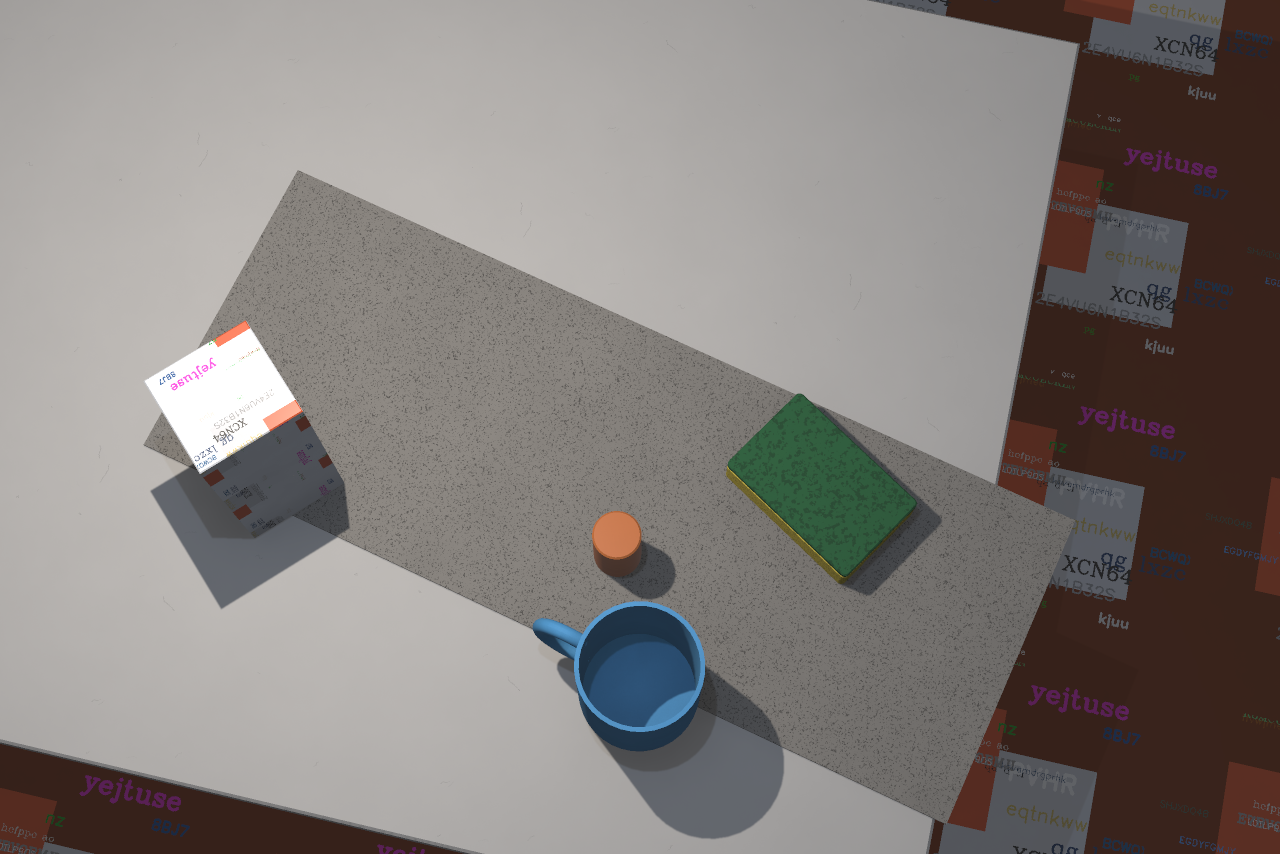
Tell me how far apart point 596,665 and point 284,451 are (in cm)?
26.3

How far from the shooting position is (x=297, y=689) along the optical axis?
135.3 centimetres

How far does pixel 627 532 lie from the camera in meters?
1.319

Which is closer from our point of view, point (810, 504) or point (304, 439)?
point (304, 439)

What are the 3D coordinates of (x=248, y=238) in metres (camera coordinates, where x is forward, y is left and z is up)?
(1.442, 0.286, 0.138)

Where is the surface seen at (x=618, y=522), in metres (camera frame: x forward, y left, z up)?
(1.321, 0.014, -0.064)

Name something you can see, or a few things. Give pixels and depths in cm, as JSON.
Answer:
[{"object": "sponge", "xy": [820, 488], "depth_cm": 135.8}, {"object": "box", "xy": [244, 430], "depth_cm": 121.1}]

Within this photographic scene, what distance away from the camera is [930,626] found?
136.5 cm

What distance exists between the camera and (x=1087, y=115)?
2.304 meters

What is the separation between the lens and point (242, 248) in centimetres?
144.0

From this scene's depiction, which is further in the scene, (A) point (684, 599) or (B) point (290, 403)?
(A) point (684, 599)

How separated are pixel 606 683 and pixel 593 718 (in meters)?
0.081

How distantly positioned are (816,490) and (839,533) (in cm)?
3.4

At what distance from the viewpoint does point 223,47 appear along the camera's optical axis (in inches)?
58.39

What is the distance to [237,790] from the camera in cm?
133.5

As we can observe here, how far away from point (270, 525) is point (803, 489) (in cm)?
37.1

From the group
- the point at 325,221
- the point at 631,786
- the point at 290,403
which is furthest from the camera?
the point at 325,221

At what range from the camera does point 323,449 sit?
1300 mm
